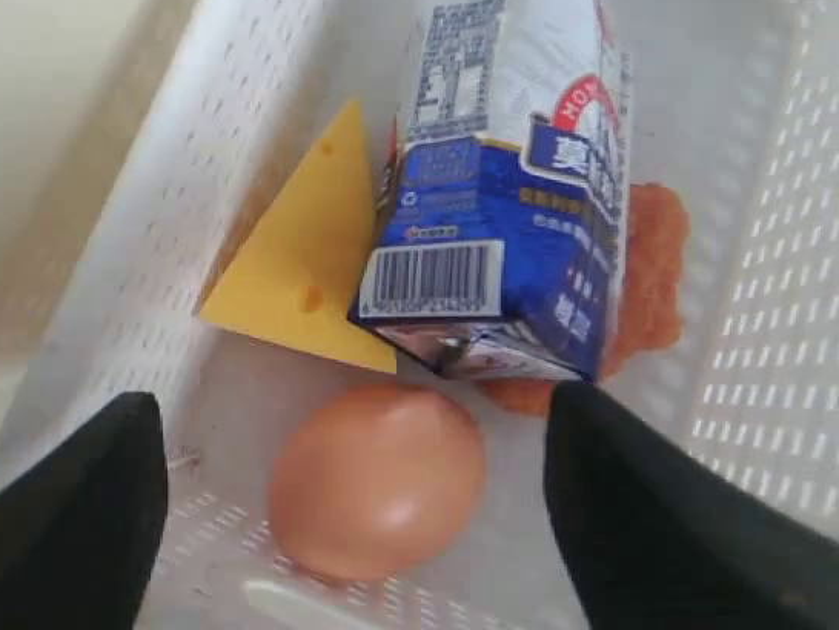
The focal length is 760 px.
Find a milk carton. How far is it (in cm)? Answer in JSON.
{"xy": [507, 154], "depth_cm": 15.6}
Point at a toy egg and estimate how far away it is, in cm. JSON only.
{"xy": [378, 486], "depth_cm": 16.8}
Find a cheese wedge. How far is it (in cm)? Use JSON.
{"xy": [309, 252], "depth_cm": 18.7}
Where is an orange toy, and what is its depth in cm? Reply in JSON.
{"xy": [647, 278], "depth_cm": 19.2}
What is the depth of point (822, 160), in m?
0.188
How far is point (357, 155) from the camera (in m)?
0.196
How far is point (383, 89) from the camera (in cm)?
22.5
